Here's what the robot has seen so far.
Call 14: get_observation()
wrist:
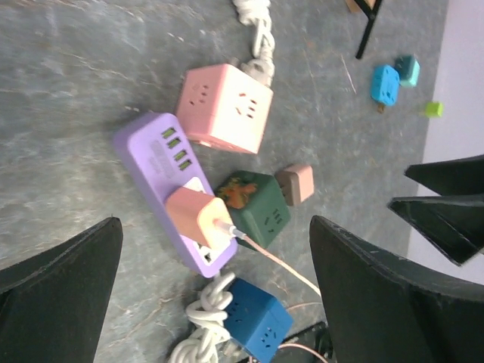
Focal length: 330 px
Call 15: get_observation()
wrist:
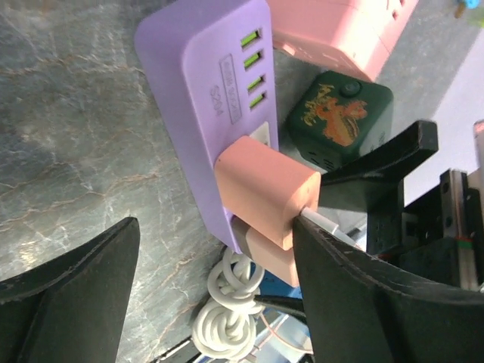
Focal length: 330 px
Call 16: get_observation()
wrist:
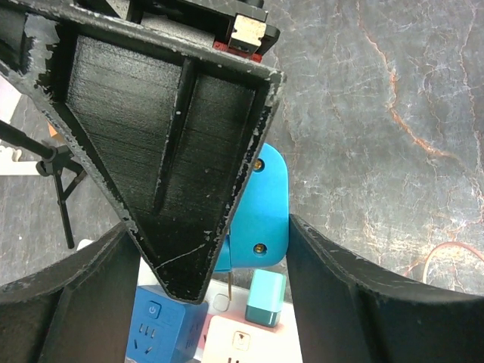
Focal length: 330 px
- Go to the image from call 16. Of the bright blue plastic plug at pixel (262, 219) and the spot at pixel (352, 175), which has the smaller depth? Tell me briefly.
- The bright blue plastic plug at pixel (262, 219).
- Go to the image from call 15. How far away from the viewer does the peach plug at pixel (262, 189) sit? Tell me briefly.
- Close to 14.1 cm.
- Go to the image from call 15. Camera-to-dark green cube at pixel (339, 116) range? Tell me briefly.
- 23.0 cm or so.
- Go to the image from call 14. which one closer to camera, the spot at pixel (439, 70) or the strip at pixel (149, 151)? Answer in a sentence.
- That's the strip at pixel (149, 151).
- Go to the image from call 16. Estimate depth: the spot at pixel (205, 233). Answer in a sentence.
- It's about 10.1 cm away.
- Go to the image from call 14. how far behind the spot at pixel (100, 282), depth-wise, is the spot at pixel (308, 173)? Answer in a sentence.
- My estimate is 29.3 cm.
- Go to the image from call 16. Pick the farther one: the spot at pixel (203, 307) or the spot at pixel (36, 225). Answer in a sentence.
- The spot at pixel (36, 225) is further away.
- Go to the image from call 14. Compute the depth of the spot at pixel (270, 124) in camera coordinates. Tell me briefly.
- Roughly 38.7 cm.
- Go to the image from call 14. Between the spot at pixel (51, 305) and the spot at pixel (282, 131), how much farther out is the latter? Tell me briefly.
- Estimated 32.2 cm.
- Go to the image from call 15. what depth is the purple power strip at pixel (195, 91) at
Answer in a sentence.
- It's 12.3 cm away.
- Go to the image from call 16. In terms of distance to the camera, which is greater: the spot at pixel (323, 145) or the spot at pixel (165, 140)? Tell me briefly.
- Probably the spot at pixel (323, 145).
